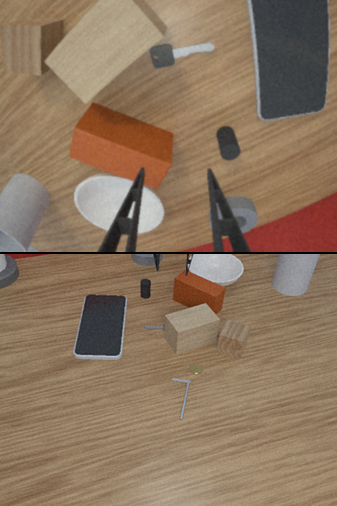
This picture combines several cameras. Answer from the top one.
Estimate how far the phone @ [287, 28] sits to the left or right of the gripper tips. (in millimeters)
right 87 mm
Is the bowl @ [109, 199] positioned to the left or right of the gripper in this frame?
left
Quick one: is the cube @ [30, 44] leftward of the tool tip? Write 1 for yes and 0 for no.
1
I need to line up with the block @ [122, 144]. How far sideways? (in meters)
left 0.042 m
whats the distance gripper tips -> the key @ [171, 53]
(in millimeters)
91 mm
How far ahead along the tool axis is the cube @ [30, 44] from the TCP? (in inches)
1.0 in
